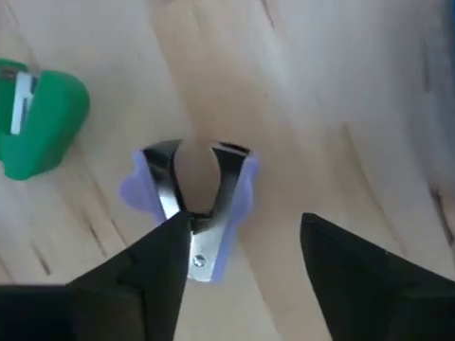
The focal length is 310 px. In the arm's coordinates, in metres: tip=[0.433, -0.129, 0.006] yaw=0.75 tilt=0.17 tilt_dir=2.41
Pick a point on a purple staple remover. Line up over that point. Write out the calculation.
Purple staple remover: pixel (225, 201)
Going straight down, the gripper lands at: (246, 218)
Error right in the picture ≈ -0.008 m
Error up in the picture ≈ 0.007 m
Picture right, in the arm's axes = (cos(yaw), sin(yaw)) = (cos(0.75), sin(0.75)) = (0.732, 0.682)
Picture up, in the arm's axes = (-sin(yaw), cos(yaw)) = (-0.682, 0.732)
Move = error right × picture right + error up × picture up = -0.008 × (0.732, 0.682) + 0.007 × (-0.682, 0.732) = (-0.011, 0.000) m
Goal = tip + move = (0.433, -0.129) + (-0.011, 0.000) = (0.422, -0.129) m
Distance to move = √((-0.011)² + 0.000²) = 0.011 m
Lined up before the move (within 0.02 m)? 0.011 < 0.02, so yes
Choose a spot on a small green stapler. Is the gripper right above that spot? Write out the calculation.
Small green stapler: pixel (34, 116)
Going straight down, the gripper lands at: (246, 218)
Error right in the picture ≈ -0.071 m
Error up in the picture ≈ 0.039 m
Picture right, in the arm's axes = (cos(yaw), sin(yaw)) = (cos(0.75), sin(0.75)) = (0.732, 0.682)
Picture up, in the arm's axes = (-sin(yaw), cos(yaw)) = (-0.682, 0.732)
Move = error right × picture right + error up × picture up = -0.071 × (0.732, 0.682) + 0.039 × (-0.682, 0.732) = (-0.079, -0.020) m
Goal = tip + move = (0.433, -0.129) + (-0.079, -0.020) = (0.354, -0.149) m
Distance to move = √((-0.079)² + (-0.020)²) = 0.081 m
Lined up (within 0.02 m)? 0.081 ≥ 0.02, so no
